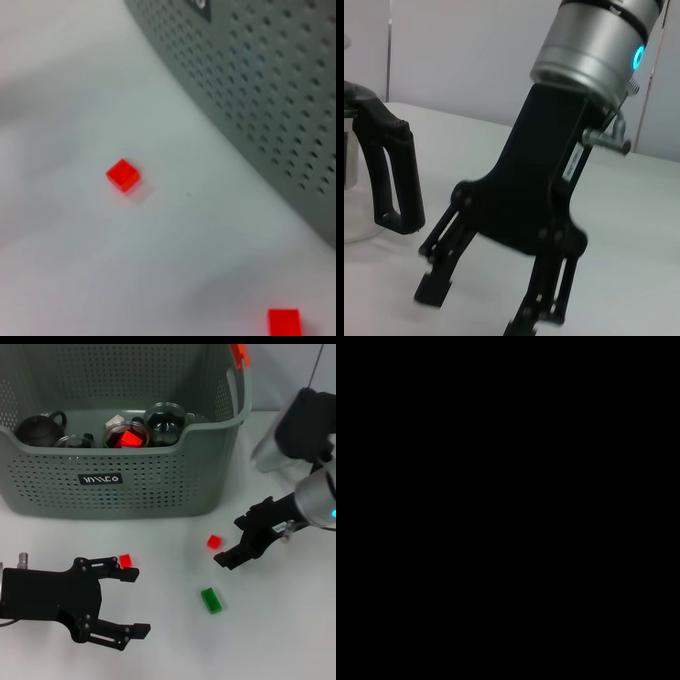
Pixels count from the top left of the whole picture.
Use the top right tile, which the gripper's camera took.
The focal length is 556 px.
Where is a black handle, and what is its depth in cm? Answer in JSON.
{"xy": [389, 180], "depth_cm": 46.2}
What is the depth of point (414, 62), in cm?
84.8
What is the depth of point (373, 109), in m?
0.428
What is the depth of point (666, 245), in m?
0.562
